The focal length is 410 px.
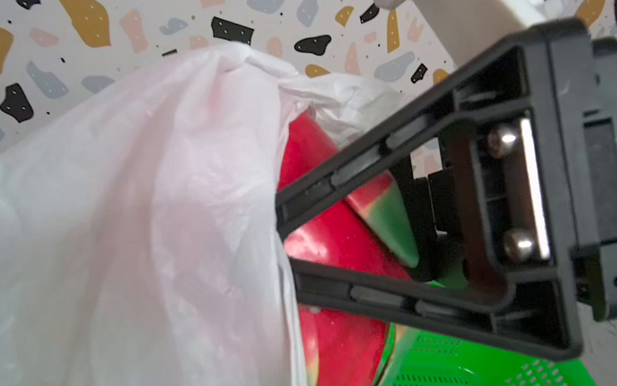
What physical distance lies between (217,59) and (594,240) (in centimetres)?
10.4

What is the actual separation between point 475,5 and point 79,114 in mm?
122

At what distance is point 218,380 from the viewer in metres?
0.09

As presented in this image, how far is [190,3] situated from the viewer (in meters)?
0.50

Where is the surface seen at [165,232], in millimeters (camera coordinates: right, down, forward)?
(-34, 9, 99)

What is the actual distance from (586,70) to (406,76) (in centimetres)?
58.5

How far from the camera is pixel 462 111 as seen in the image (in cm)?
8.8

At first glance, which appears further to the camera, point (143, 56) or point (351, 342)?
point (143, 56)

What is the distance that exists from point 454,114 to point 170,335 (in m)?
0.08

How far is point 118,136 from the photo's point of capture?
120 mm

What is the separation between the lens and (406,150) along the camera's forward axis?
0.309ft

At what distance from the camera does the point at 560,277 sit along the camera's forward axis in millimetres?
81

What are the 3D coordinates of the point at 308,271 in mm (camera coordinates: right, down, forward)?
(0, 19, 99)

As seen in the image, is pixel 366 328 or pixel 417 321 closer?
pixel 417 321

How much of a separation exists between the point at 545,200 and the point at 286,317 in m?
0.06

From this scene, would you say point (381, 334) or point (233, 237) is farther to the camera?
point (381, 334)

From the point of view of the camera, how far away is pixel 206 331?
0.09 metres

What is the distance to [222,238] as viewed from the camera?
0.320ft

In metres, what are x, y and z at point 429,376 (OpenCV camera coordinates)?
(0.133, 0.191, 0.433)

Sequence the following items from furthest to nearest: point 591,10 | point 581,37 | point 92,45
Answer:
point 591,10 > point 92,45 > point 581,37

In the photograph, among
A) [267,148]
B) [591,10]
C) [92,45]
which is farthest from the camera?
[591,10]

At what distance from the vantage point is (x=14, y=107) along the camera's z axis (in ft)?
1.63

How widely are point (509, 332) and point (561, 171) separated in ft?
0.11
